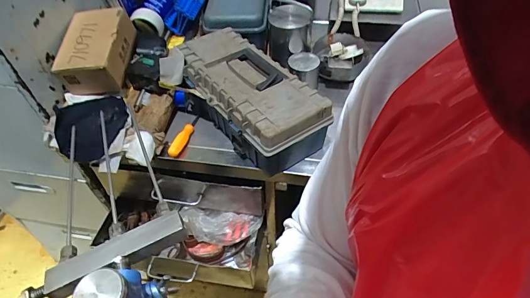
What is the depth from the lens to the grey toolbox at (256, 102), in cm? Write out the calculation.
Edge pixels: (177, 48), (319, 149)
Actual size parallel to the image plane ≈ 35.8 cm
Apparent size = √((319 − 177)² + (149 − 48)²) = 174 px
Focal length ≈ 350 px
Depth = focal length × actual size ÷ apparent size = 350 × 35.8 ÷ 174 = 72.0 cm
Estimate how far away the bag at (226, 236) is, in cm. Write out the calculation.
Edge pixels: (180, 212), (261, 225)
Actual size parallel to the image plane ≈ 20.3 cm
Apparent size = √((261 − 180)² + (225 − 212)²) = 82 px
Depth = focal length × actual size ÷ apparent size = 350 × 20.3 ÷ 82 = 86.6 cm
